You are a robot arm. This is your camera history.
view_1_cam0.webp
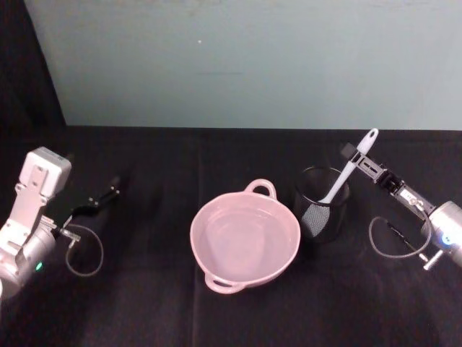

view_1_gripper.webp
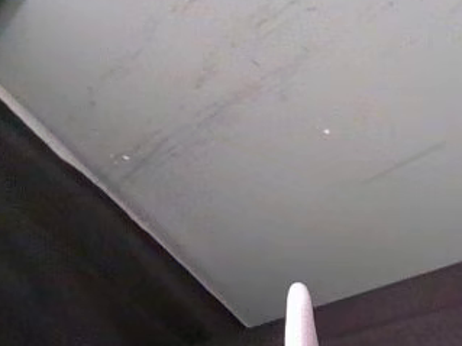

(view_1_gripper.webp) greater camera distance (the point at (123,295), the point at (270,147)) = The point at (123,295).
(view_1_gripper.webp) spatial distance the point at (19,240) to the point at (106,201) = 16.0 centimeters.
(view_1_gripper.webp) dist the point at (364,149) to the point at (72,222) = 50.9 centimeters.
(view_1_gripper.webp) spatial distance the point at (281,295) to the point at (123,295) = 28.1 centimeters.
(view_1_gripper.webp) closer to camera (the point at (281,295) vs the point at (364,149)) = The point at (364,149).
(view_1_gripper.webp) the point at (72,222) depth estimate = 97.2 centimeters.
